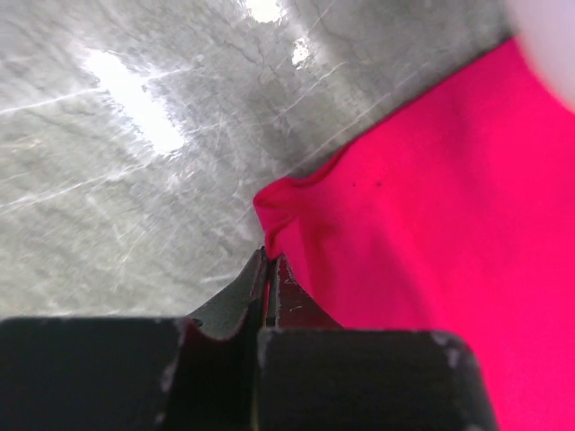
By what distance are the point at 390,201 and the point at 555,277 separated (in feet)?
0.37

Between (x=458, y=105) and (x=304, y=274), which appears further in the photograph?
(x=304, y=274)

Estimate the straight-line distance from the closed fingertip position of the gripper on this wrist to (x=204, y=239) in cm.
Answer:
4.2

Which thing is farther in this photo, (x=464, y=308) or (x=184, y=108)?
(x=464, y=308)

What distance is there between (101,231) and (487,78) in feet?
0.61

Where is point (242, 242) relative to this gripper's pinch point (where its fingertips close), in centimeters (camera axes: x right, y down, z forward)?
(-1.6, -0.5, 2.6)

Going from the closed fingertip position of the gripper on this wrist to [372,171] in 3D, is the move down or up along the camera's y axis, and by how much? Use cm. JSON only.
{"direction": "up", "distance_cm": 3.9}

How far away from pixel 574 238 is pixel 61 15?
0.26 metres

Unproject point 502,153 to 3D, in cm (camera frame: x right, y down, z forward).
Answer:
(10.1, -3.0, 16.3)

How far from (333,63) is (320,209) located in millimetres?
64

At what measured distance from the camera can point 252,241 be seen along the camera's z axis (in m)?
0.17

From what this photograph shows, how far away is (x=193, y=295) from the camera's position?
0.19 metres

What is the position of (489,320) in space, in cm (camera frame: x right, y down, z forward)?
(12.0, 6.0, 20.6)

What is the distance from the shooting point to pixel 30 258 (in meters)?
0.17

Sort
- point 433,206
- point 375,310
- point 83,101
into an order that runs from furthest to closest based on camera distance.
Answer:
point 375,310 → point 433,206 → point 83,101

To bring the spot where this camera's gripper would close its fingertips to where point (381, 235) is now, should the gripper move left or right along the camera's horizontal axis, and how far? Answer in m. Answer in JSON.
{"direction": "right", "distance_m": 0.053}

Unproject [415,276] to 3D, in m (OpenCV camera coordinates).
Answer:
(0.069, 0.031, 0.186)

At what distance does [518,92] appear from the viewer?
15.2 cm

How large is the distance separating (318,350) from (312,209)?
0.14m

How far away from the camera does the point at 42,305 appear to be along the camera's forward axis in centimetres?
18.2

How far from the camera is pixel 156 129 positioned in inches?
5.87

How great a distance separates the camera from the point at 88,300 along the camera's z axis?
0.598ft

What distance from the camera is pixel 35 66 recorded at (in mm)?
136

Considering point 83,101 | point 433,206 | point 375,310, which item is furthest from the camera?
point 375,310

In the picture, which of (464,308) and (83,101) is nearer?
(83,101)

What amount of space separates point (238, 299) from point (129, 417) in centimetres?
6.4

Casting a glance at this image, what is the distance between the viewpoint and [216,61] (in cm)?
14.0
